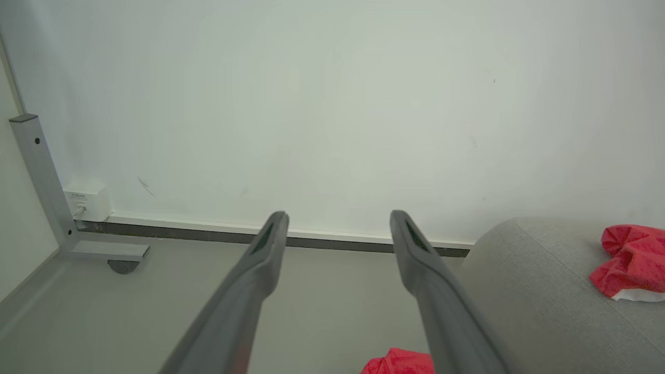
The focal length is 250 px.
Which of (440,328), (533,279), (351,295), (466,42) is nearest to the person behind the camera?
(440,328)

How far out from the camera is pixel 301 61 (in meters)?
0.572

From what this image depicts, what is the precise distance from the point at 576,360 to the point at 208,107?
2.861ft

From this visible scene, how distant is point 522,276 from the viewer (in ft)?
1.662

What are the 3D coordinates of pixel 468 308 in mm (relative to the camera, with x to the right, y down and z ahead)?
(34, 28, 63)

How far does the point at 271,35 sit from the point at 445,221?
75.4 centimetres

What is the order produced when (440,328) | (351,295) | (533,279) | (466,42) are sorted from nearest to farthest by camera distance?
(440,328)
(533,279)
(466,42)
(351,295)

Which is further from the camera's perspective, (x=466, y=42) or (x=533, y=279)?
(x=466, y=42)

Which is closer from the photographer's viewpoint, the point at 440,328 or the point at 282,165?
the point at 440,328

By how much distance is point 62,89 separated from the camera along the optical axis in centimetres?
53.3

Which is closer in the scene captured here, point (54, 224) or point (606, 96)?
point (54, 224)

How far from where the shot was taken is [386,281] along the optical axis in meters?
0.789

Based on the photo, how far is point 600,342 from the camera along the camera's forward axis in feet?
1.200

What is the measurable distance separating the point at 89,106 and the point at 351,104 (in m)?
0.620

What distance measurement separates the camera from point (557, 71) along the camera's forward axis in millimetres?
648

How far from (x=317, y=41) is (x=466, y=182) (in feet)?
1.956

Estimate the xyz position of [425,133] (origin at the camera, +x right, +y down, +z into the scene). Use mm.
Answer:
(253, -179, 696)

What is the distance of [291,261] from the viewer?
785 mm

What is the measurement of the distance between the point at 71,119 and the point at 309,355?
781 millimetres

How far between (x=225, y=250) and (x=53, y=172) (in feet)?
1.406

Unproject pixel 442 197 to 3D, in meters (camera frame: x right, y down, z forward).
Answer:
(0.351, -0.004, 0.814)

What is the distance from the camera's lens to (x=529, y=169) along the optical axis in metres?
0.800

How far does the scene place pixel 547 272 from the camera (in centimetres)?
47.0
